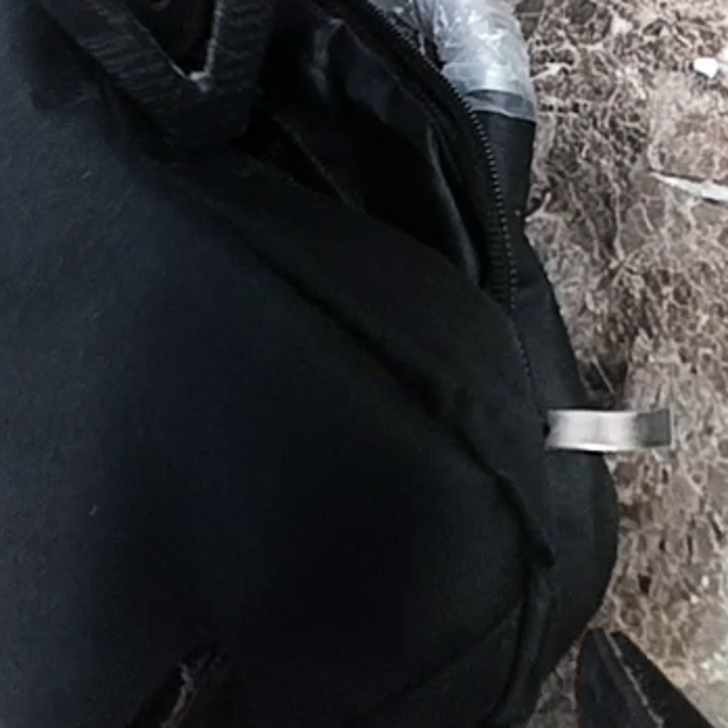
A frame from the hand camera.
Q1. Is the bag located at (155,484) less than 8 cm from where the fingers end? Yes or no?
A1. Yes

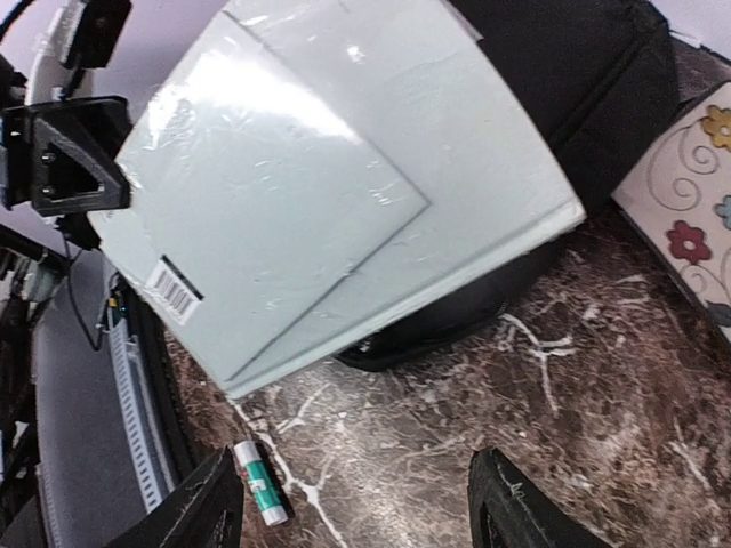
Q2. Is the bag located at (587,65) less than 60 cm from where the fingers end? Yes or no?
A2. Yes

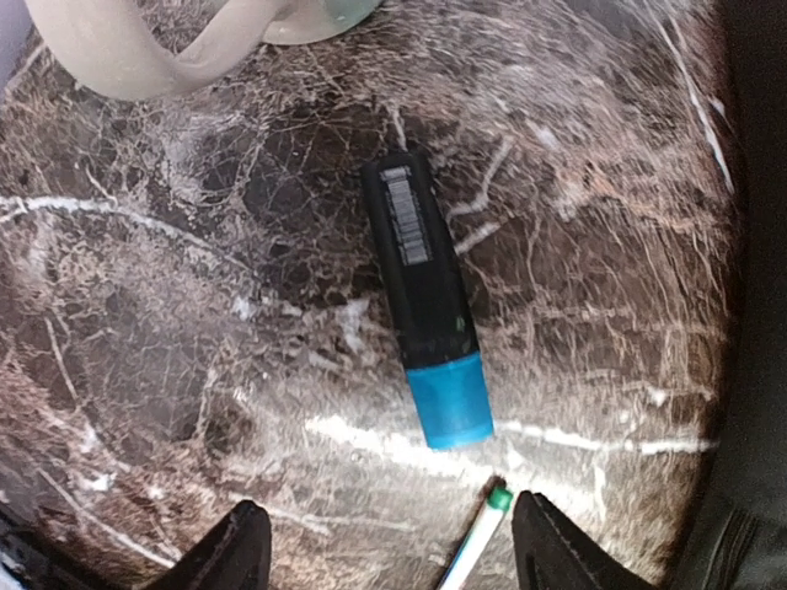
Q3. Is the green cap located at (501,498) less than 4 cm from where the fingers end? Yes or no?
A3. No

